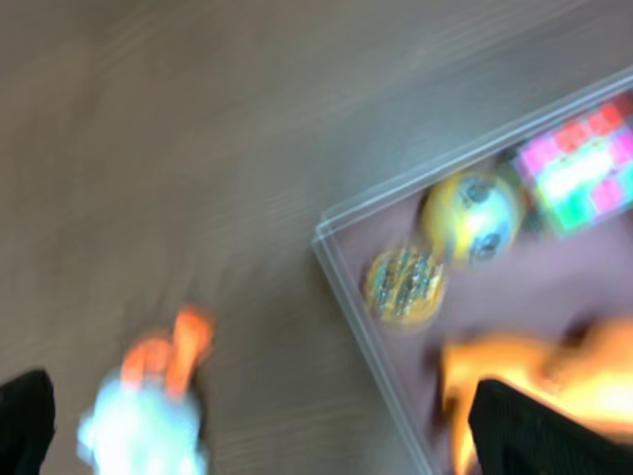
To bring the orange toy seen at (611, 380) and the gripper together by moving only the gripper, which way should it go in the camera view: left or right?
right
Rotating the picture 90 degrees counterclockwise, which would sit farther left, the orange toy or the colour cube seen at (594, 166)?
the colour cube
Would the orange toy sit on the right once the photo is rotated through 180 degrees?
no
